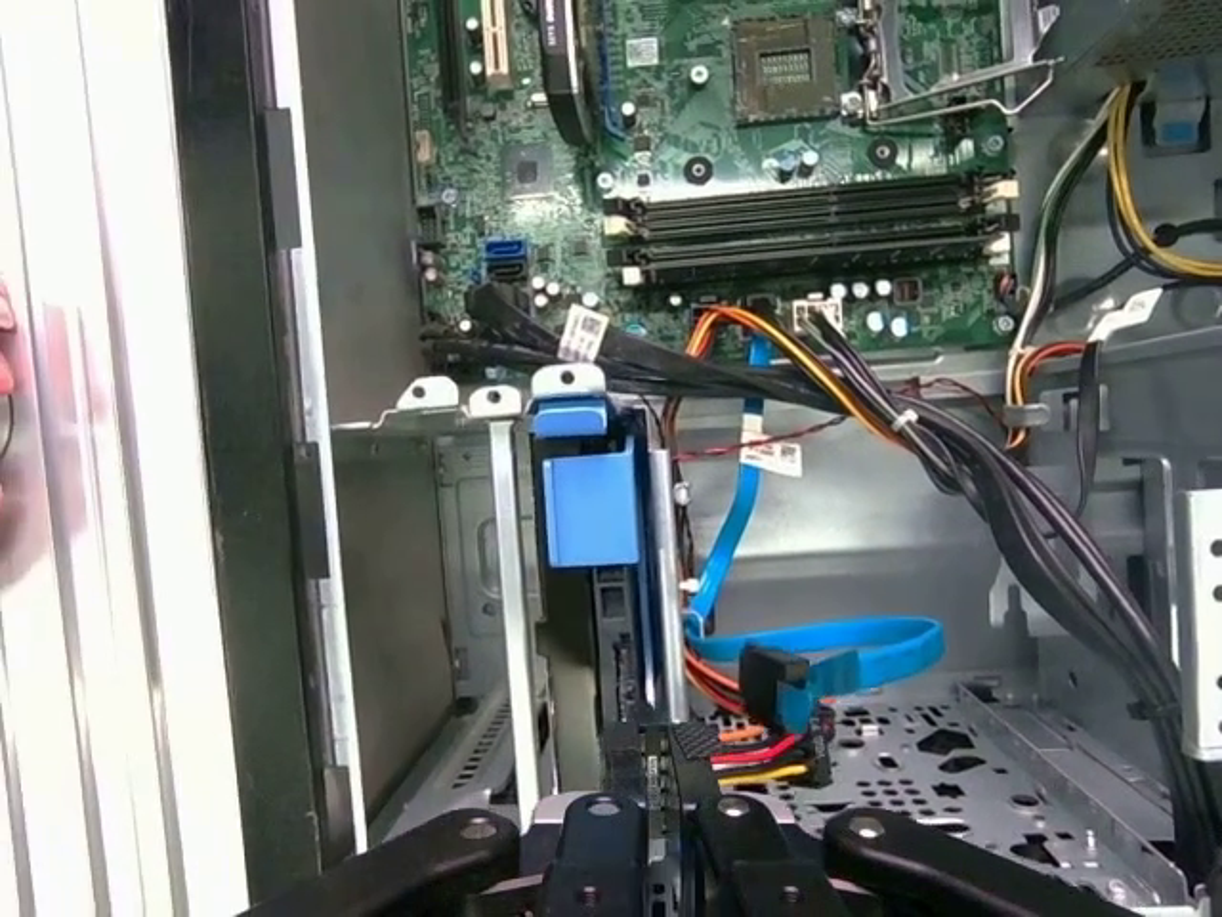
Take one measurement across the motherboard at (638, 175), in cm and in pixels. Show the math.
Real size ≈ 24.1 cm
Opposite edges: (415, 175), (1009, 175)
Size in pixels = 1009 - 415 = 594 px
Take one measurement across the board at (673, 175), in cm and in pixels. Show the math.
Real size ≈ 20.6 cm
Opposite edges: (415, 175), (911, 175)
Size in pixels = 911 - 415 = 496 px
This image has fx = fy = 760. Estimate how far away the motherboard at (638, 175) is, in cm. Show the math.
Distance from the camera = focal length × real size / size in pixels = 760 × 24.1 / 594 = 30.8 cm
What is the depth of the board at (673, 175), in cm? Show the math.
Distance from the camera = focal length × real size / size in pixels = 760 × 20.6 / 496 = 31.6 cm
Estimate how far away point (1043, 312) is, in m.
0.296
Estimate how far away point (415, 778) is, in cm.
24.9
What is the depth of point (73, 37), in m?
0.352
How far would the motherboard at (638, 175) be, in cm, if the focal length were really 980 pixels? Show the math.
Distance from the camera = focal length × real size / size in pixels = 980 × 24.1 / 594 = 39.8 cm
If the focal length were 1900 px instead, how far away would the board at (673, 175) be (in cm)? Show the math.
Distance from the camera = focal length × real size / size in pixels = 1900 × 20.6 / 496 = 78.9 cm
